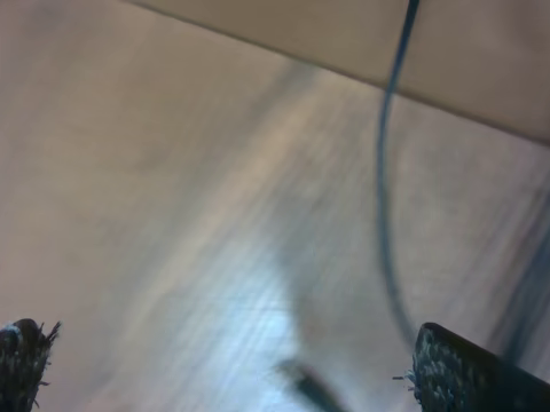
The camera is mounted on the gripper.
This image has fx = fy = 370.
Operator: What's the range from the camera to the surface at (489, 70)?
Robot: 21.4 centimeters
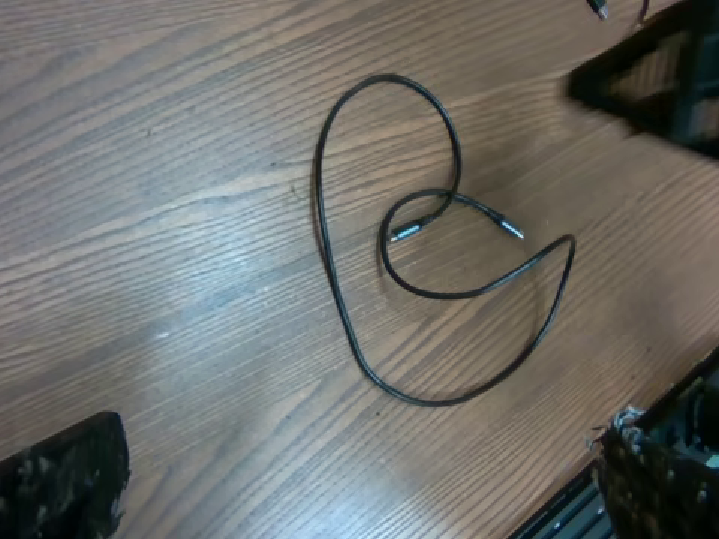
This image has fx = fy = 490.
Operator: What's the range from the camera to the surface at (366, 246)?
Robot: 39.8 centimeters
